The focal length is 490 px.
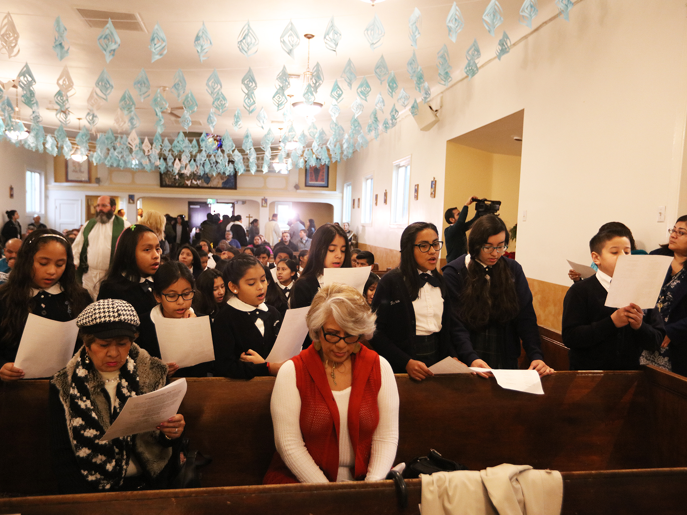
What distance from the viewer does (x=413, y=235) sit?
241cm

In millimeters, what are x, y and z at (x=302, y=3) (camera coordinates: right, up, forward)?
(-412, 2565, 4931)

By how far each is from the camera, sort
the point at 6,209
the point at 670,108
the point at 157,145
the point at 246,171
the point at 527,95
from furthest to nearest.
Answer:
the point at 246,171 > the point at 6,209 > the point at 157,145 > the point at 527,95 > the point at 670,108

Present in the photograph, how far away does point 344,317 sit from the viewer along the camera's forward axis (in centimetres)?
174

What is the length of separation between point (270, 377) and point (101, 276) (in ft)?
8.16

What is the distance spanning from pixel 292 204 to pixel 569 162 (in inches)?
609

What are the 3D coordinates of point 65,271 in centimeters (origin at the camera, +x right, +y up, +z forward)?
(-131, -7, 229)

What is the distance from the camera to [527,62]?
17.5 feet

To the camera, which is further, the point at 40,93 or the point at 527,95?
the point at 40,93

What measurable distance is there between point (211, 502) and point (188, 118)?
18.0ft

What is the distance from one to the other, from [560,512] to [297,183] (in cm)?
1540

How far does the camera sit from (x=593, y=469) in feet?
7.69

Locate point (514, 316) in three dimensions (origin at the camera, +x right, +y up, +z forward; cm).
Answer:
(86, -30, 245)

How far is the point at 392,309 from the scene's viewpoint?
7.69 feet

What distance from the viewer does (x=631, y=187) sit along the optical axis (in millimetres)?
3925

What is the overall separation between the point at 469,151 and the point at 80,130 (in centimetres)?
975

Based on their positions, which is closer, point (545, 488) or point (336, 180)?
point (545, 488)

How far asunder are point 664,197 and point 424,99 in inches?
109

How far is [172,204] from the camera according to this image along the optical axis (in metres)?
19.3

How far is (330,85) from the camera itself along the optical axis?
7.75 m

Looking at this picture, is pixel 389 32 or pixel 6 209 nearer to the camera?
pixel 389 32

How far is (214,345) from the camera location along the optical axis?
2.34 m

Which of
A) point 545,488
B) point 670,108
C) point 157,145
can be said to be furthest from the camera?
point 157,145
